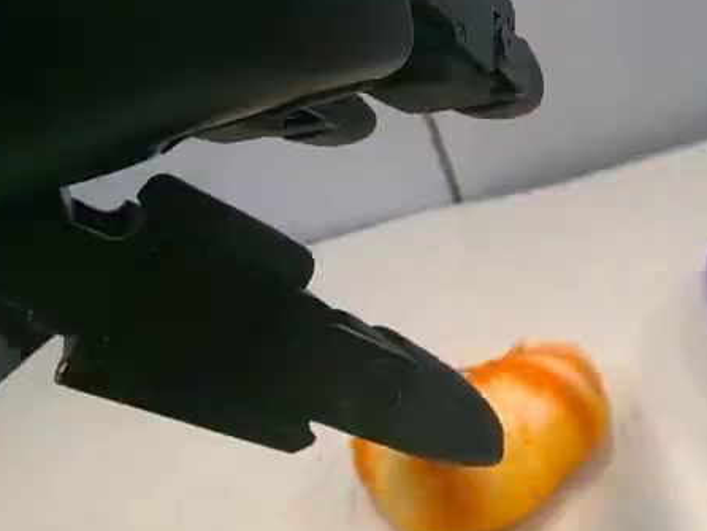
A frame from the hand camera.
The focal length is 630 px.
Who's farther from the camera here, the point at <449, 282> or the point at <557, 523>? the point at <449, 282>
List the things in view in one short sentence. A black robotic hand or gripper, a golden-brown piece of bread, a white surface and a pale grey background are in view.
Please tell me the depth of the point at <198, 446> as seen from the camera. approx. 38.3 centimetres
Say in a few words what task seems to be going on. Reaching for a piece of bread, perhaps to grasp it.
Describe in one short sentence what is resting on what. The golden-brown bread is resting on the white surface.
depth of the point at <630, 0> approx. 42.1 centimetres
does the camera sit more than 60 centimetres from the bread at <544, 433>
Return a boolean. false
